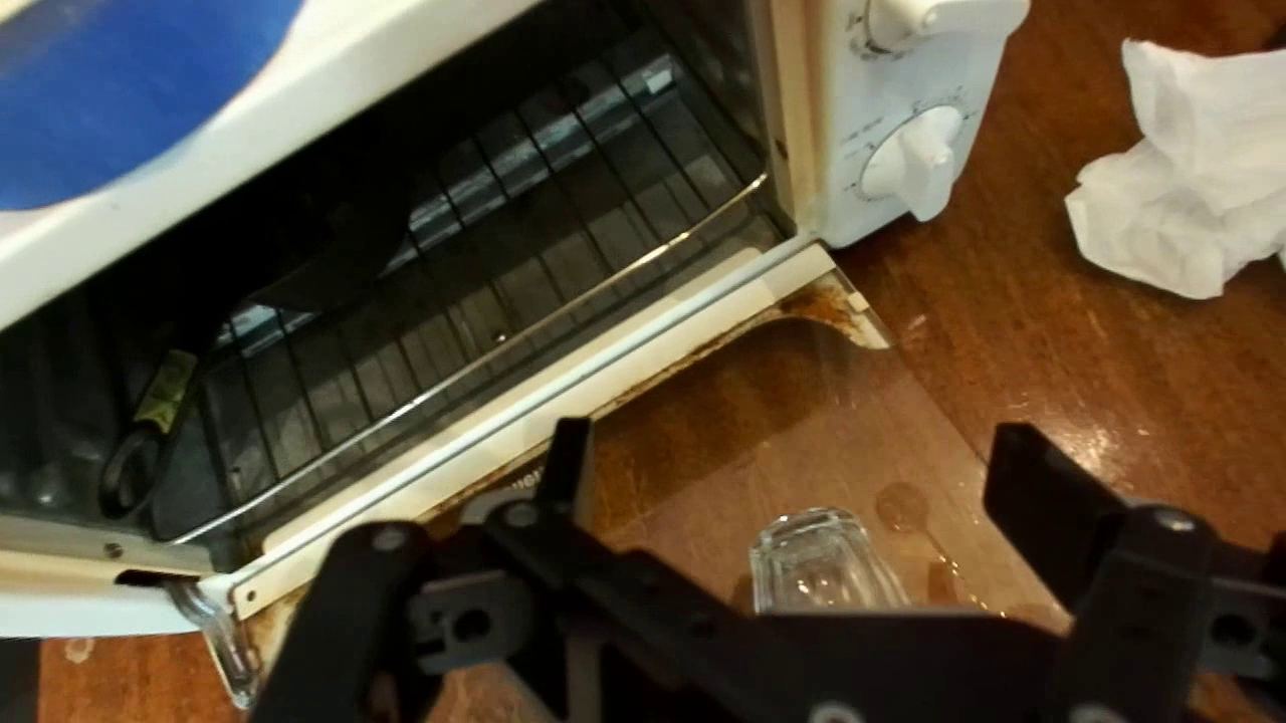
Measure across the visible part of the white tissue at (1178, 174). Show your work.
Actual size ≈ 8.3 cm
Edge pixels: (1172, 291), (1186, 52)
Size in the image = √((1186 - 1172)² + (291 - 52)²) = 239 px
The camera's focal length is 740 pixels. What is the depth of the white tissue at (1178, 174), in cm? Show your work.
Depth = focal length · actual size / size in the image = 740 · 8.3 / 239 = 25.7 cm
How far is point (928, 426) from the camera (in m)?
0.283
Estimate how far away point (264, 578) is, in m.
0.293
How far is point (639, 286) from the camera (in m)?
0.303
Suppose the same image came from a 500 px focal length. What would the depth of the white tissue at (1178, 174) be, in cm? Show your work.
Depth = focal length · actual size / size in the image = 500 · 8.3 / 239 = 17.4 cm
